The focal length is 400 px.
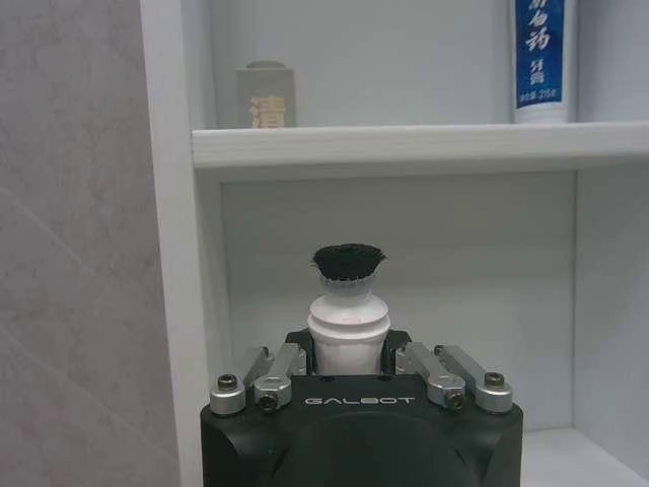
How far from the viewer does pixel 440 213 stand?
0.30m

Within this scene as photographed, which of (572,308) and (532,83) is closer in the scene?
(532,83)

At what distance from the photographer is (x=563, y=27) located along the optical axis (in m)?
0.25

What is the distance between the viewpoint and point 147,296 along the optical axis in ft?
0.96

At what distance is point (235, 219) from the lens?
282mm

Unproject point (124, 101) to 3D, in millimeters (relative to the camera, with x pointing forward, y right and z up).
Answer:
(279, -144, 104)

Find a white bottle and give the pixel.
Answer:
[347, 325]

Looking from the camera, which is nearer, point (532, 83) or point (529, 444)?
point (532, 83)

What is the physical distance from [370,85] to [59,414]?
1.080 ft

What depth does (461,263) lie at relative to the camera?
30.3 centimetres

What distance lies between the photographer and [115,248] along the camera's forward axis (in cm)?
28.8

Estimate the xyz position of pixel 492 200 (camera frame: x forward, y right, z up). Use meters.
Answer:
(0.302, 0.122, 0.037)

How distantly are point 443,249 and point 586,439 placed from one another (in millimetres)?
180

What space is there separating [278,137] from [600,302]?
0.829 feet

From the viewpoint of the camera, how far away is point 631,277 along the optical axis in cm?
25.7

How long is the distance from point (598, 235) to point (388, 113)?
0.17 m

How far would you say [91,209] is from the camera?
0.932 feet
